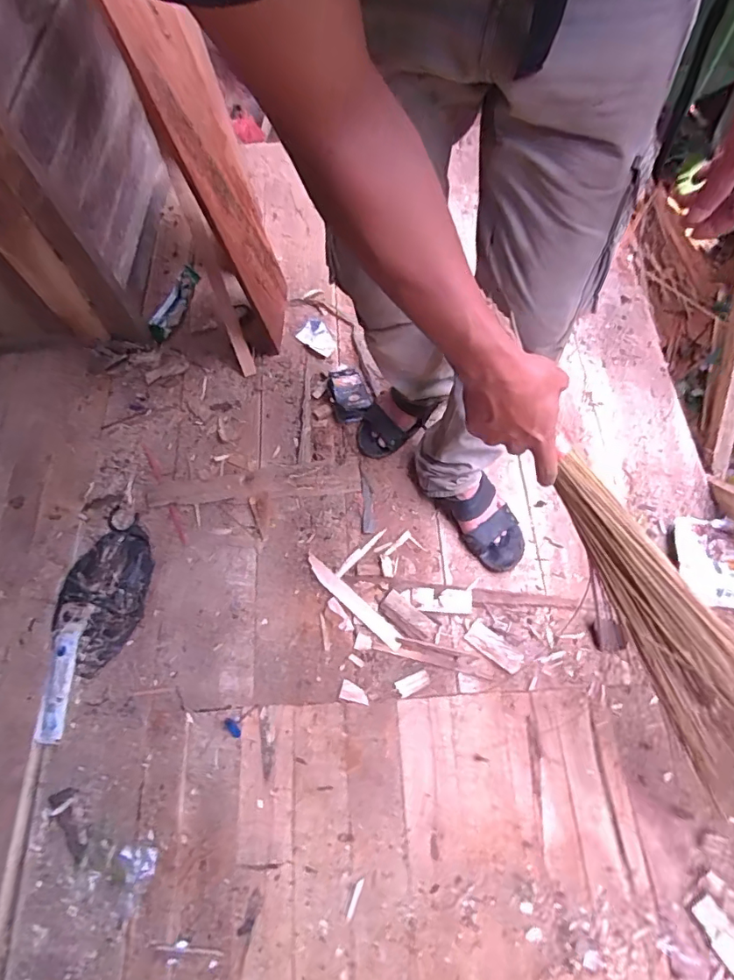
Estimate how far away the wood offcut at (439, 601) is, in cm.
92.4
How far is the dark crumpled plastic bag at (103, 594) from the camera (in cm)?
94.1
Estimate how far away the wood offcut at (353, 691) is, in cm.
87.5
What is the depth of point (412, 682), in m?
0.874
